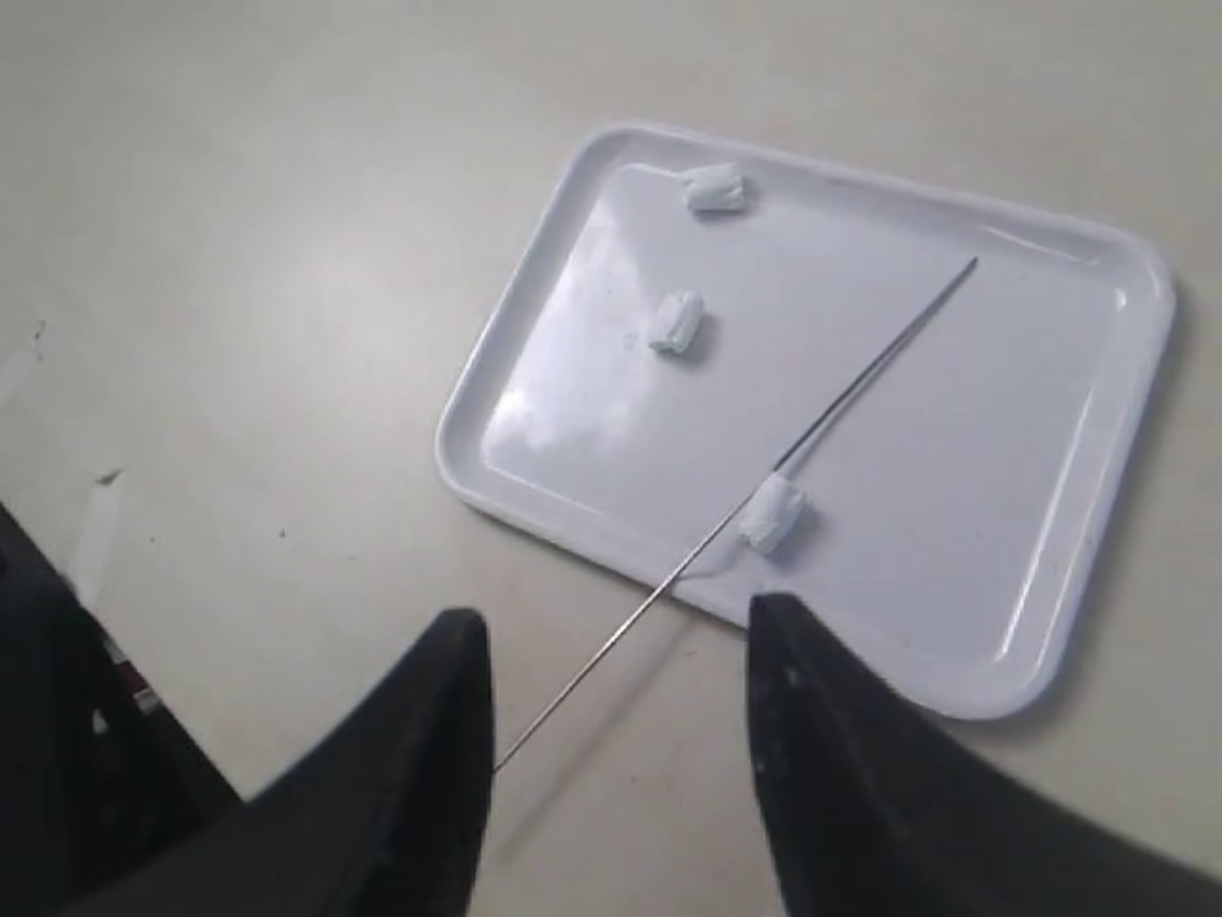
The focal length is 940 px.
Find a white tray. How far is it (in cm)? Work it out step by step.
Location: (961, 488)
Edge pixels: (503, 296), (1114, 499)
Size in the image = √((1114 - 503)² + (499 - 296)²) = 644 px
Real size ≈ 26.6 cm
Depth = focal length · real size / size in the image = 940 · 26.6 / 644 = 38.8 cm
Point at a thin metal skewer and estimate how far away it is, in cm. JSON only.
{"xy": [919, 323], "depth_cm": 39.0}
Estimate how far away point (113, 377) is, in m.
0.498
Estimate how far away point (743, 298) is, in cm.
41.6
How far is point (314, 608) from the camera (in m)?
0.422
